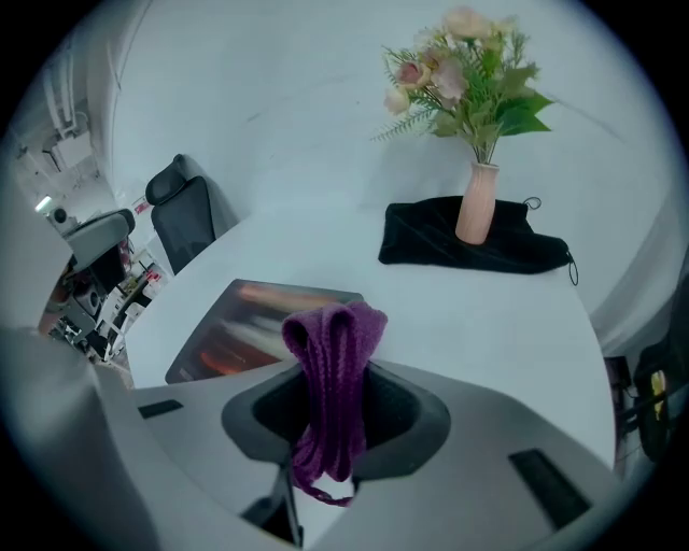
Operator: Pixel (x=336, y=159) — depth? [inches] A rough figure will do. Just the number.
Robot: 14
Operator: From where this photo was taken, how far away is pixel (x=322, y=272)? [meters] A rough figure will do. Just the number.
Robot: 0.25
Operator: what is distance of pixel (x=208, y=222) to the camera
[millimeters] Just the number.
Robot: 580
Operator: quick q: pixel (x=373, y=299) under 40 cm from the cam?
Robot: Yes
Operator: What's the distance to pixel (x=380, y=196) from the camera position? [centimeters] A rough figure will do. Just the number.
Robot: 39
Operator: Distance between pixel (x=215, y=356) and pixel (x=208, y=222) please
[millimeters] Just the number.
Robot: 697
